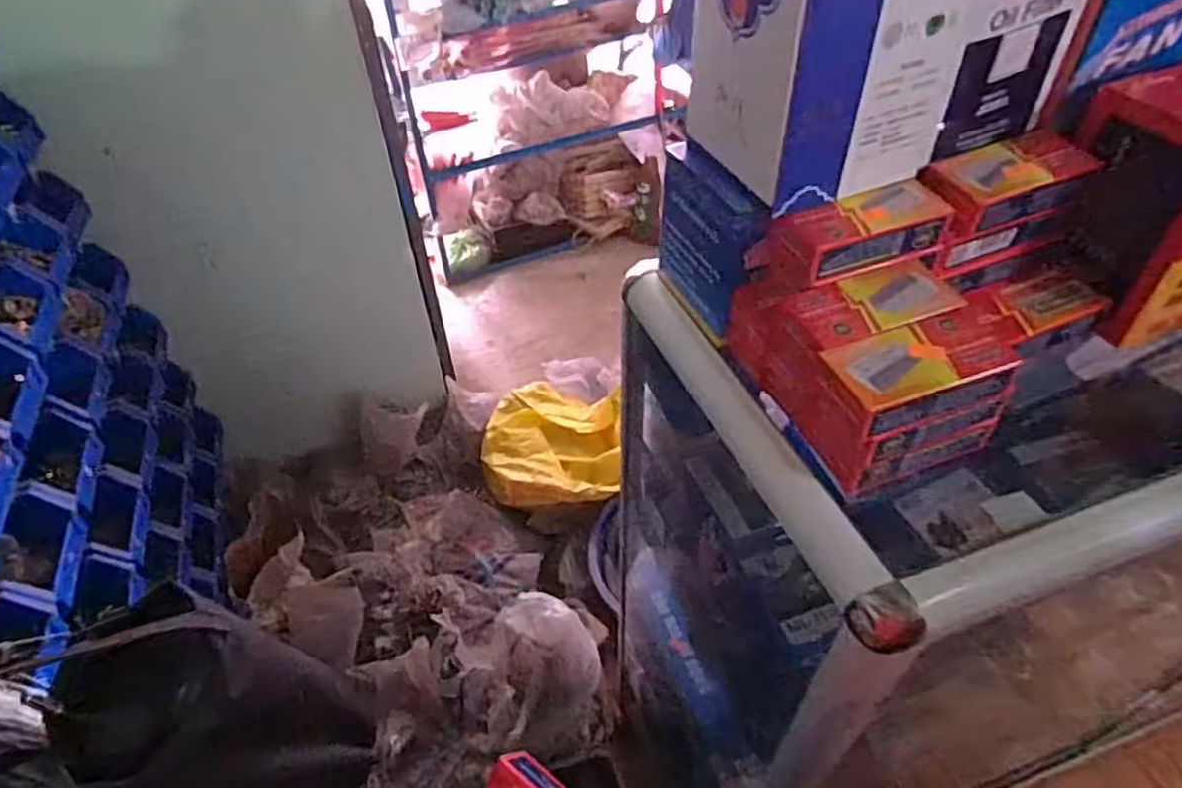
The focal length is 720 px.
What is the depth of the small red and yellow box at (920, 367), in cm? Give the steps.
Endpoints: (843, 403), (1003, 327)
Actual span ≈ 11.3 cm
Apparent span = √((1003 - 843)² + (403 - 327)²) = 177 px
Depth = focal length × actual span / apparent span = 720 × 11.3 / 177 = 46.0 cm
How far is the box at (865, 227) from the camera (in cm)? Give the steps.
Endpoints: (755, 263), (952, 211)
Actual span ≈ 14.3 cm
Apparent span = √((952 - 755)² + (263 - 211)²) = 204 px
Depth = focal length × actual span / apparent span = 720 × 14.3 / 204 = 50.5 cm
